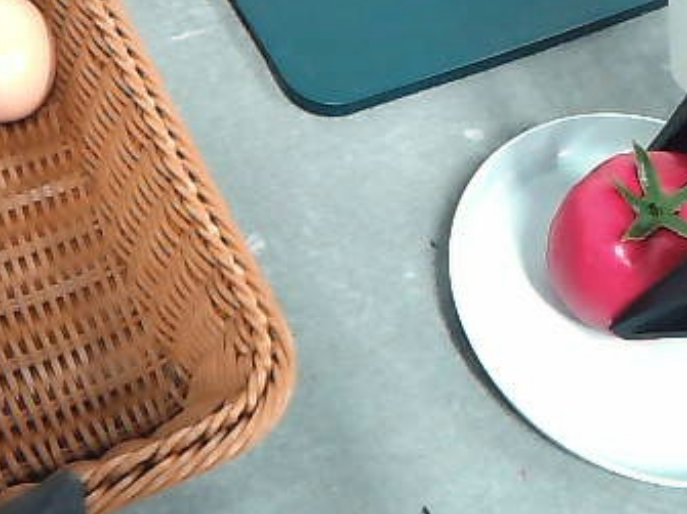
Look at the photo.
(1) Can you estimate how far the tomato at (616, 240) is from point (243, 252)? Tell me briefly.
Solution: Just about 145 mm.
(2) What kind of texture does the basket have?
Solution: A woven wicker texture
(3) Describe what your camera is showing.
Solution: A red tomato with a green stem sits at a white plate between dark gripper fingers, with a brown basket holding an egg to the left and a teal board at the top, all on a grey surface.
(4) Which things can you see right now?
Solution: I can see a wicker basket, an egg, a tomato, a white plate and a dark teal board.
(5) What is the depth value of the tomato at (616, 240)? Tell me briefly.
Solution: Roughly 360 mm.
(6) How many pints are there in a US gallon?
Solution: There are eight pints in a US gallon.
